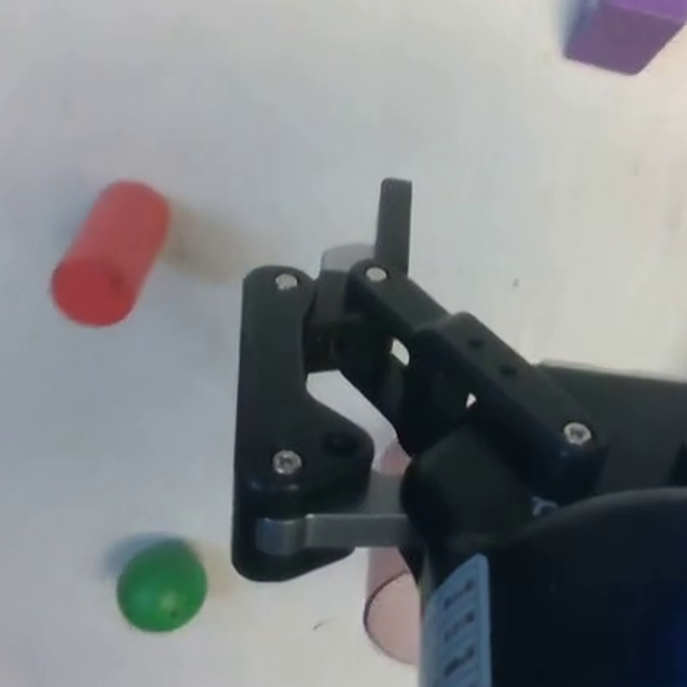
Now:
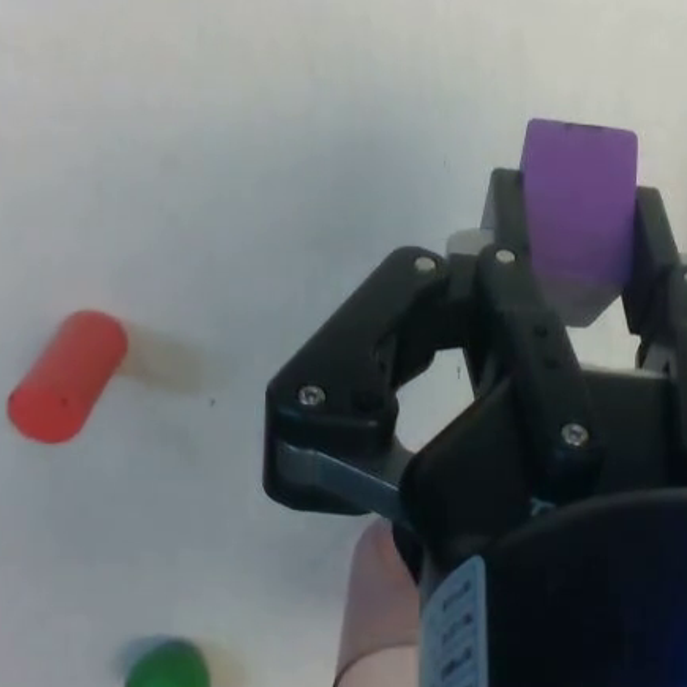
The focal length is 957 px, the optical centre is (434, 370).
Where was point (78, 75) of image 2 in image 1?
out of view
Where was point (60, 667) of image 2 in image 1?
[43, 559]
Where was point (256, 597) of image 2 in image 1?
hidden
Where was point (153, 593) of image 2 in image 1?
[155, 489]
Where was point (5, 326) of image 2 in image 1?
[29, 189]
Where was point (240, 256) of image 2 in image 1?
[305, 138]
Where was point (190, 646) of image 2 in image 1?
[188, 546]
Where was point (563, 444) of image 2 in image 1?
moved
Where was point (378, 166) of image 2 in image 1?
[473, 53]
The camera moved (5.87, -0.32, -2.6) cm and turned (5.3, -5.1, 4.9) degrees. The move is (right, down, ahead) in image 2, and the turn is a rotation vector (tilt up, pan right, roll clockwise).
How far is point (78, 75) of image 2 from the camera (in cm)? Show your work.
Match in image 1: out of view, so can't triangulate
Estimated depth ≈ 36.0 cm
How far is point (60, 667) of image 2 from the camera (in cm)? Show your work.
Match in image 1: (43, 559)
Lens distortion: small
Without the rotation = (43, 559) rotated by (-5.3, 5.1, -4.9) degrees = (152, 675)
Parallax in x = 152 - 60 = 92 px
Pixels from centre = 152 - 434 = -282 px
Depth = (focal length · move right - pixels from centre · move ahead) / parallax = (957 · 5.87 - (-282) · (-2.6)) / 92 = (5617.59 - 733.2) / 92 = 4884.39 / 92 = 53.1 cm
